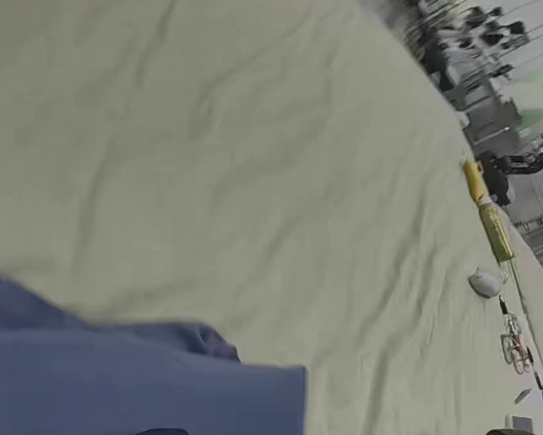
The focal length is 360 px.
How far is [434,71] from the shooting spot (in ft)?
14.129

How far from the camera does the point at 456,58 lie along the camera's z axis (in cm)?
419.5

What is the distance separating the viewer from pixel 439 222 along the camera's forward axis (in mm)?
547

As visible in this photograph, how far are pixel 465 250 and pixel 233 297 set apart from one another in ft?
1.700

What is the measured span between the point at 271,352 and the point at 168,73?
0.230 m

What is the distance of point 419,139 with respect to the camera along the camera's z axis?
65.6cm

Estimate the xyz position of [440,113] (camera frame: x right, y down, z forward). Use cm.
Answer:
(47.4, -31.7, 94.0)

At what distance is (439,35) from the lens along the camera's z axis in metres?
4.645

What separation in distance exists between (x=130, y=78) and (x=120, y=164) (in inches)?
3.03

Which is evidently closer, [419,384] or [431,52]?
[419,384]

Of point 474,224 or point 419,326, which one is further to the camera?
point 474,224

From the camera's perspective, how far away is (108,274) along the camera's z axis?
0.185m

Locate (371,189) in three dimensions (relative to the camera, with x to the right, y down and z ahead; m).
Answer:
(0.121, -0.035, 0.426)

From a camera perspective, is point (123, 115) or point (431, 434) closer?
point (123, 115)

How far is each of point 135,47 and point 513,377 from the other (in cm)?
77.3

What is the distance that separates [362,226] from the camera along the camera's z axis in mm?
378

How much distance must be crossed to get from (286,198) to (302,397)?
16.6 centimetres

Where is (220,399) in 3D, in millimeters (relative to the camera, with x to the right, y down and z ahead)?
(-32, 101, 186)

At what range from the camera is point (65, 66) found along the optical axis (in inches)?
8.42

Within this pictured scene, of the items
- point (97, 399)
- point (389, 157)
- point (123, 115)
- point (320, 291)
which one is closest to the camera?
point (97, 399)

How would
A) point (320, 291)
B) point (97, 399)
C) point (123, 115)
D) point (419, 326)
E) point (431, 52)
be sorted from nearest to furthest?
point (97, 399) → point (123, 115) → point (320, 291) → point (419, 326) → point (431, 52)

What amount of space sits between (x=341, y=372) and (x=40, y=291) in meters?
0.224

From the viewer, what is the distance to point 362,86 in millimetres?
556
